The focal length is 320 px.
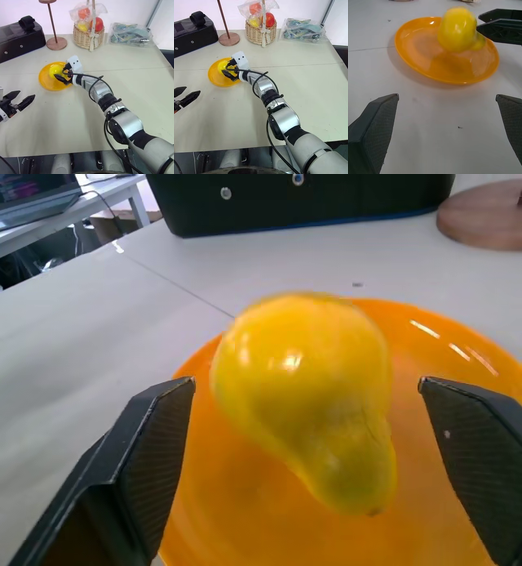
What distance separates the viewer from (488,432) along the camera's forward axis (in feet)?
0.23

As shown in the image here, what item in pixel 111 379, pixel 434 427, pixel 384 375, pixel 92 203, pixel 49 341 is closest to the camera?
pixel 434 427

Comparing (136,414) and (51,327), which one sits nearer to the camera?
(136,414)

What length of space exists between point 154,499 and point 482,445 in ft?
0.25

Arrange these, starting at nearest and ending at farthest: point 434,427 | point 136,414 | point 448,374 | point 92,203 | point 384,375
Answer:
point 136,414, point 434,427, point 384,375, point 448,374, point 92,203

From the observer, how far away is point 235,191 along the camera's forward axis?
15.73 inches

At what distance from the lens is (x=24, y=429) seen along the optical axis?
0.777 ft

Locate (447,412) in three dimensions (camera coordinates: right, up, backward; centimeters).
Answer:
(5.3, -1.2, -8.8)

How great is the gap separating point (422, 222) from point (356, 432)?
0.33 m

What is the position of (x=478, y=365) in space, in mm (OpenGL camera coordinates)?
(120, 2, -172)

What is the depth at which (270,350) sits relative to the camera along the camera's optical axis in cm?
11.5

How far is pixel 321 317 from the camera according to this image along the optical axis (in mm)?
120

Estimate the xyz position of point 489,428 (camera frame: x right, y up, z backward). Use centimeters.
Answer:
(5.2, -1.3, -7.1)

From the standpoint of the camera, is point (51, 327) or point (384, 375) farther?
point (51, 327)

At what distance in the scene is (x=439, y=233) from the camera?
32.1 centimetres

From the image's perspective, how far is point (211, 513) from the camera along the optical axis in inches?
5.88

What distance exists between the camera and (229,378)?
0.12 meters

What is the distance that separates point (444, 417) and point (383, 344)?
0.04 meters

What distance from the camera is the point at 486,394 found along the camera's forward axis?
0.253 ft

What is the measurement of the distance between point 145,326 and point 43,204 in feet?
3.03

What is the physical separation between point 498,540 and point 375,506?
1.81 inches

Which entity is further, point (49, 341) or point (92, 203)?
point (92, 203)

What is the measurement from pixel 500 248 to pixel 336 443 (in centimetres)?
28.1
